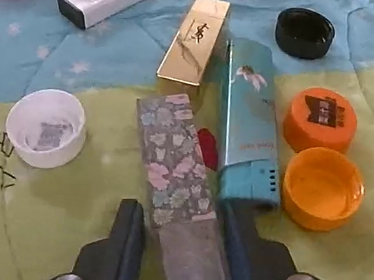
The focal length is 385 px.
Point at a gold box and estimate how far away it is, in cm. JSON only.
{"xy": [194, 47], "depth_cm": 16.0}
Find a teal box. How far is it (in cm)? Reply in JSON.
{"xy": [247, 125], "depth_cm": 14.2}
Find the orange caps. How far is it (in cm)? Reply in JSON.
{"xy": [323, 188], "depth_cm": 13.0}
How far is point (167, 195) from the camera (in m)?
0.114
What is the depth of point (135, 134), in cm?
14.8
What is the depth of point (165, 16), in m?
0.196
